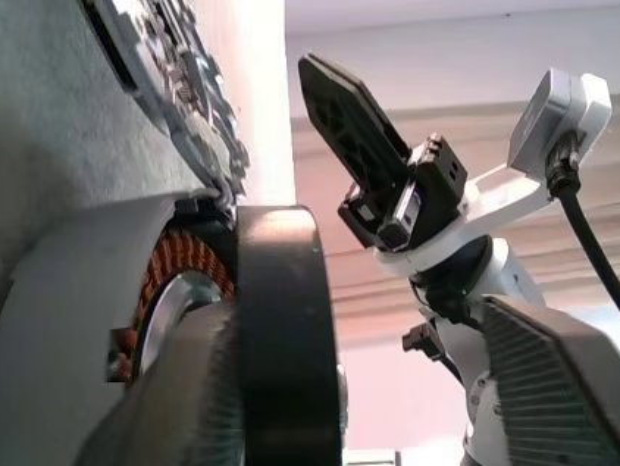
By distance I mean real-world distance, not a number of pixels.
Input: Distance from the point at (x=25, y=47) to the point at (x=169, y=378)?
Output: Roughly 6.3 centimetres
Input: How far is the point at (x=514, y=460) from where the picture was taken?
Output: Roughly 9.3 centimetres
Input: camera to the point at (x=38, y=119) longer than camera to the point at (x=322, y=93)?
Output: Nope
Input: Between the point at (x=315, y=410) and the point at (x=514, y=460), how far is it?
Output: Roughly 3.8 centimetres
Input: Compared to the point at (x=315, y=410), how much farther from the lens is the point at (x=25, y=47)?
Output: Roughly 2.1 centimetres
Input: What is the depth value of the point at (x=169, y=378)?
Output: Roughly 8.2 centimetres
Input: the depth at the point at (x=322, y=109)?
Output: Roughly 29.6 centimetres
